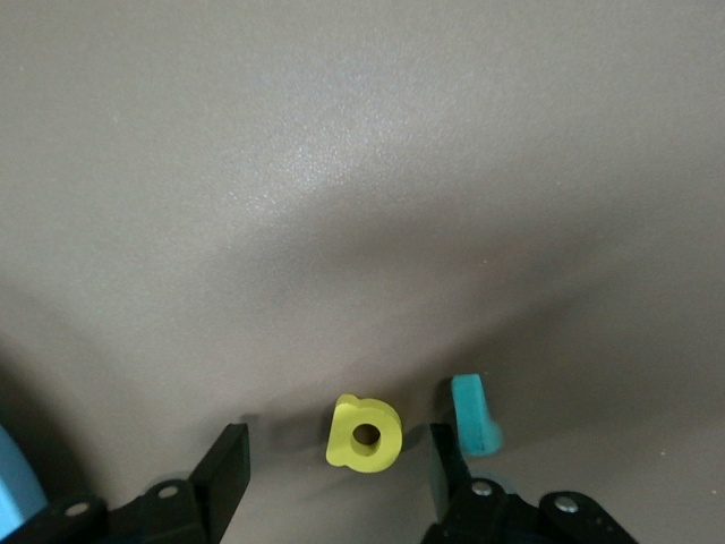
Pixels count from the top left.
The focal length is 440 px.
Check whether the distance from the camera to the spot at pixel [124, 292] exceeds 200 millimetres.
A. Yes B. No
B
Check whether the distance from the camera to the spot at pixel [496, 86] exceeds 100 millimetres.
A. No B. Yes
B
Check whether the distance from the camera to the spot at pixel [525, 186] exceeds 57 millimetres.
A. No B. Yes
B
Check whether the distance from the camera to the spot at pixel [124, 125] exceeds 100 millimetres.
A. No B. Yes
B
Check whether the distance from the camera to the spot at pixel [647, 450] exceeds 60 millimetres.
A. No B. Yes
B
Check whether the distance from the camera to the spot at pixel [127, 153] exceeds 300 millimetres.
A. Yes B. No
B
